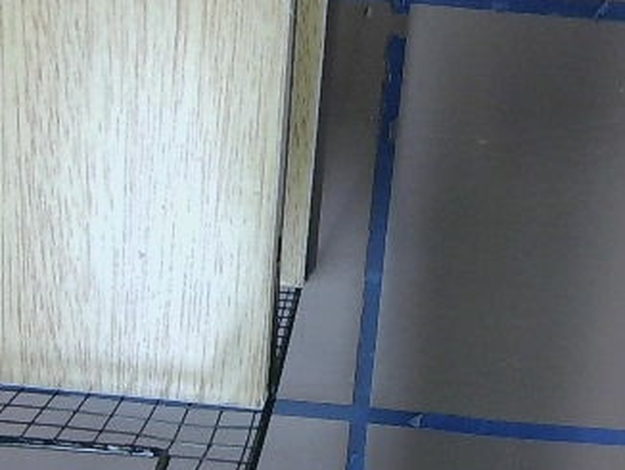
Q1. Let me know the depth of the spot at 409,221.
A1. 48.2 centimeters

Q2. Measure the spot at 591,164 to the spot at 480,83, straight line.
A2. 7.4 centimeters

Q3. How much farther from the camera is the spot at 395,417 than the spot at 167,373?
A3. 15.1 centimeters

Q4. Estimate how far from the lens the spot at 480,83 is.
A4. 45.9 centimeters

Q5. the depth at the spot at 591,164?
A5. 46.6 centimeters

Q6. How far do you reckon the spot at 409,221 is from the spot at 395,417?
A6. 11.6 centimeters

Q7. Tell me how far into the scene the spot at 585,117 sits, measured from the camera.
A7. 46.0 centimeters

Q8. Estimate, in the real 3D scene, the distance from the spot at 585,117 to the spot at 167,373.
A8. 25.4 centimeters

